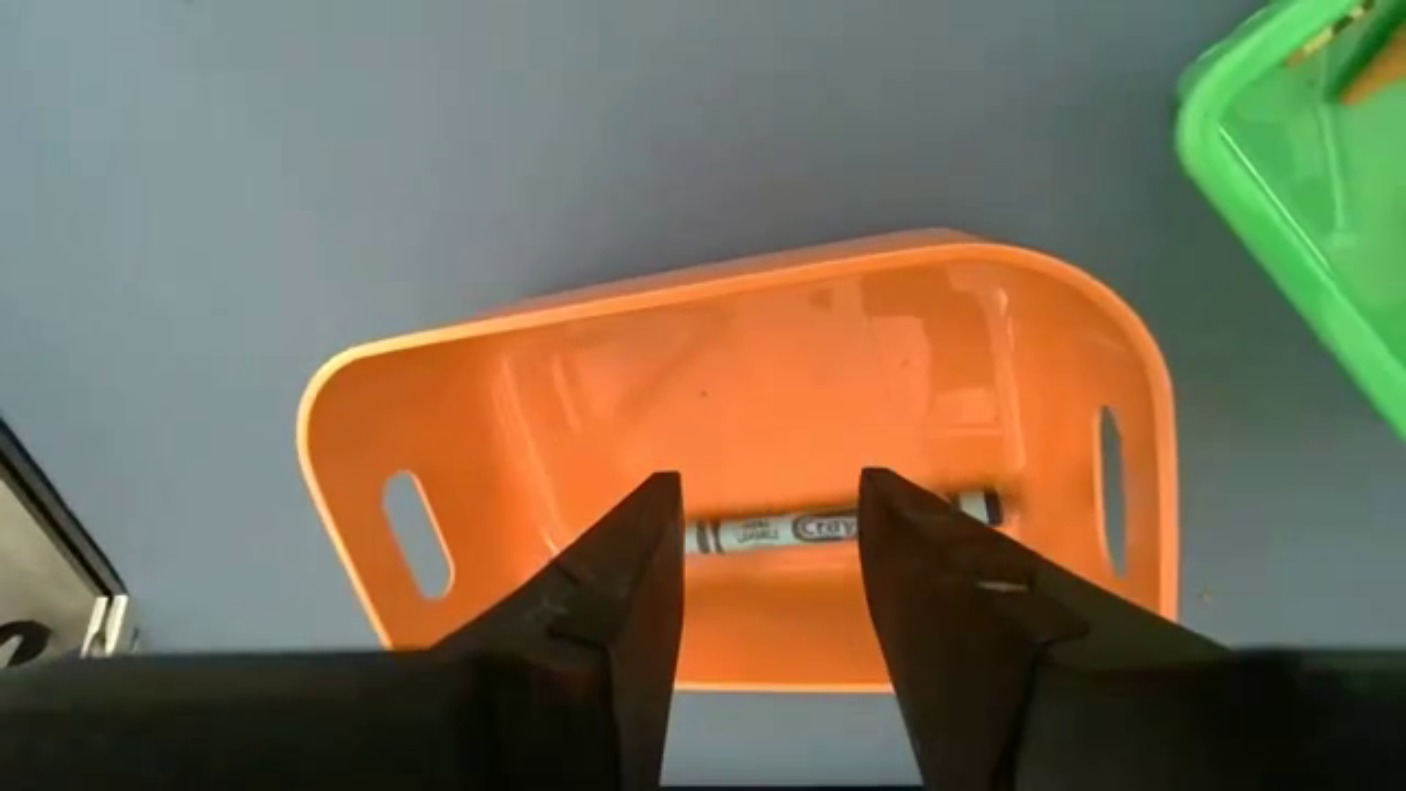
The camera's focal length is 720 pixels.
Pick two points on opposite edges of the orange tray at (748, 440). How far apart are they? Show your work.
Real size ≈ 15.4 cm
Edges: (340, 557), (1174, 412)
Size in pixels = √((1174 − 340)² + (557 − 412)²) = 847 px
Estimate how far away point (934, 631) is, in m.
0.078
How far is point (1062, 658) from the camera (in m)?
0.057
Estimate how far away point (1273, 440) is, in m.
0.151
